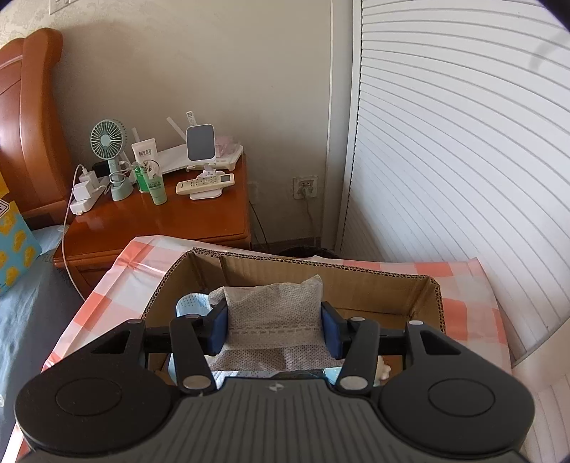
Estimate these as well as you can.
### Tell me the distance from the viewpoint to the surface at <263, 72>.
about 0.641 m

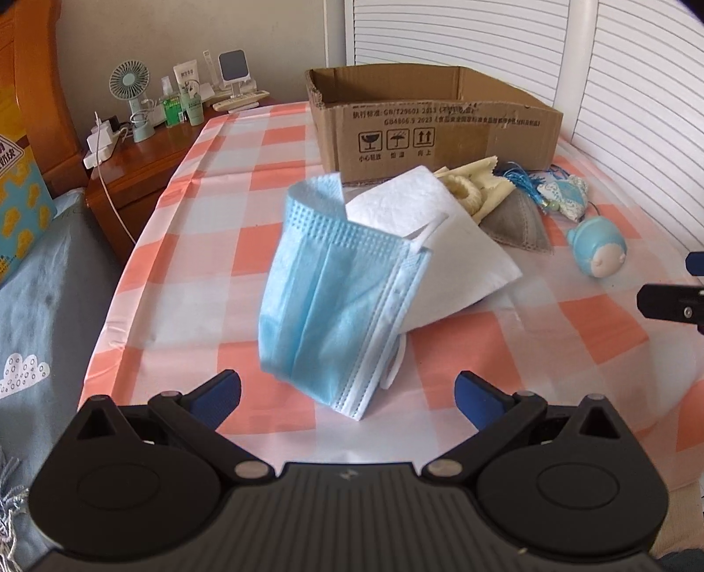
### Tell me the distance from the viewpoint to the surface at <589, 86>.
about 0.328 m

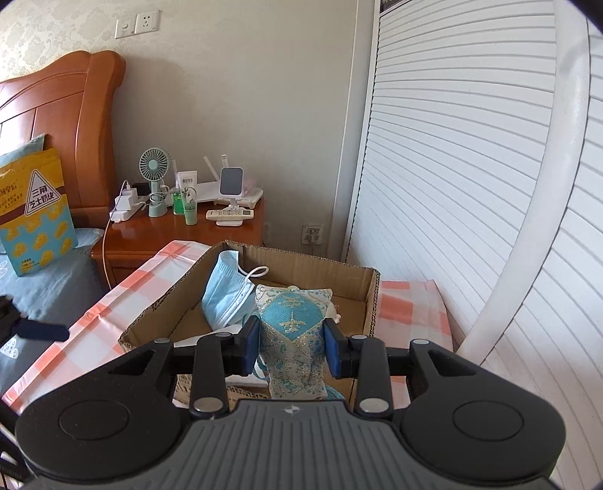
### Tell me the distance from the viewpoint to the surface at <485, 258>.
about 0.354 m

